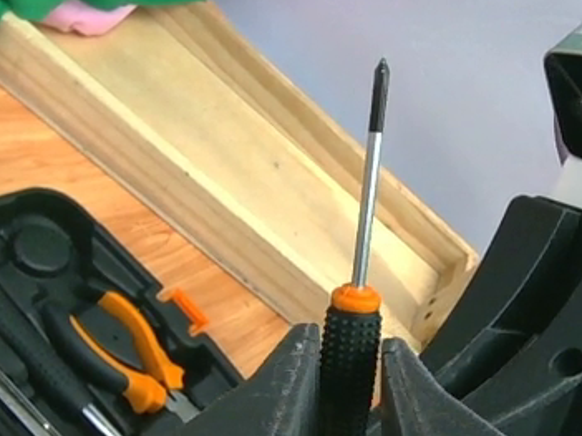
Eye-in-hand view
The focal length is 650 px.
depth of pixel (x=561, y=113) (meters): 0.205
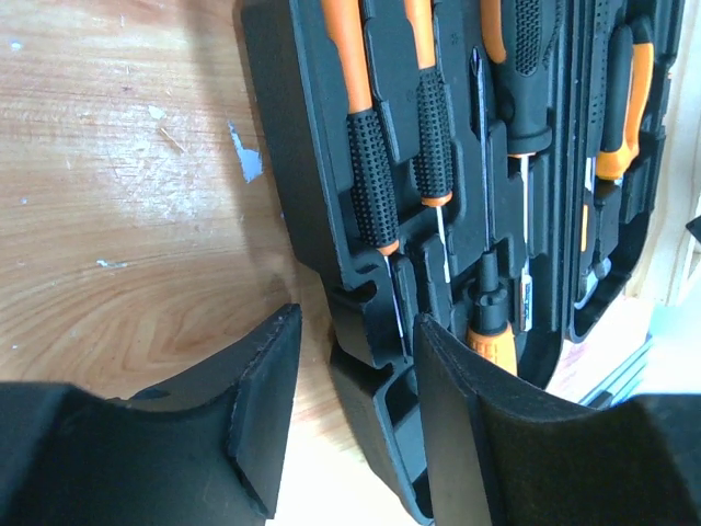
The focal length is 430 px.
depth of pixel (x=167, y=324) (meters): 0.121
